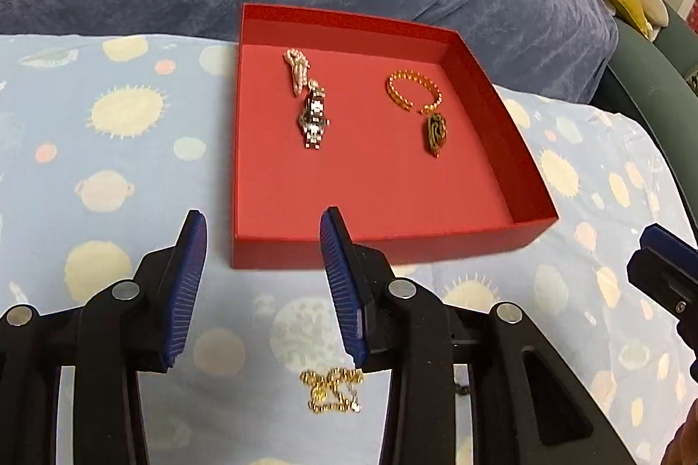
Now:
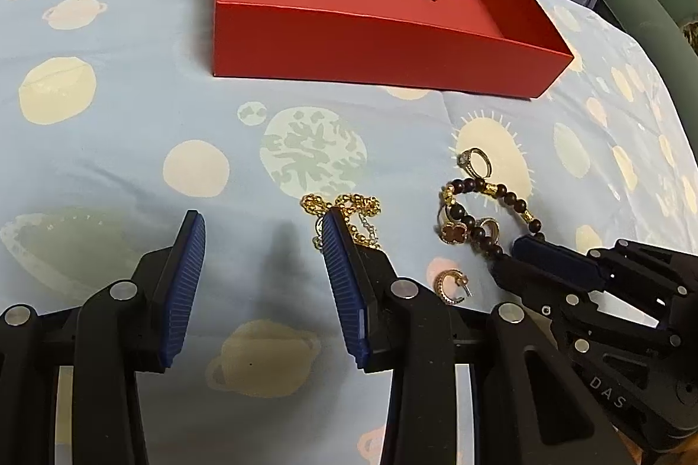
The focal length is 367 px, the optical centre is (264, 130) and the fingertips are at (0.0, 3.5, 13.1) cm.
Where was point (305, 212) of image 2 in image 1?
[303, 383]
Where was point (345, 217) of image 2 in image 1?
[335, 385]
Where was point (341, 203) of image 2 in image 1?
[332, 375]
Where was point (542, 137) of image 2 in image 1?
[522, 285]
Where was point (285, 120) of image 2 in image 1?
[291, 311]
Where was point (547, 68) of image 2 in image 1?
[534, 229]
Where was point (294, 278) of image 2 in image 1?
[291, 430]
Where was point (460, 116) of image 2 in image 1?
[444, 285]
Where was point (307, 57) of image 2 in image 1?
[311, 261]
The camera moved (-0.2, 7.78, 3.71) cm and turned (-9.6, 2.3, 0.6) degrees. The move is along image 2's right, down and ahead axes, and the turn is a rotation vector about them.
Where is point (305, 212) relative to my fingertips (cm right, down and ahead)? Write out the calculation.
Match in image 1: (303, 383)
Lens distortion: too large to triangulate
Depth by eye ≈ 15.7 cm
Right of the camera = (x - centre x) * depth / focal length = (305 - 264) * 15.7 / 367 = 1.8 cm
Down from the camera = (y - centre y) * depth / focal length = (212 - 130) * 15.7 / 367 = 3.5 cm
From the fingertips = (right, down, depth) - fingertips = (1.8, 3.5, 15.7) - (0.0, 3.5, 13.1) = (1.8, 0.0, 2.6) cm
Between the fingers? no
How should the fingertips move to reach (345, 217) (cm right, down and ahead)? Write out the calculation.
Match in image 1: (335, 385)
Lens distortion: too large to triangulate
Depth by eye ≈ 15.9 cm
Right of the camera ≈ 3.6 cm
Down from the camera ≈ 3.9 cm
From the fingertips = (right, down, depth) - fingertips = (3.6, 3.9, 15.9) - (0.0, 3.5, 13.1) = (3.6, 0.4, 2.8) cm
Between the fingers? no
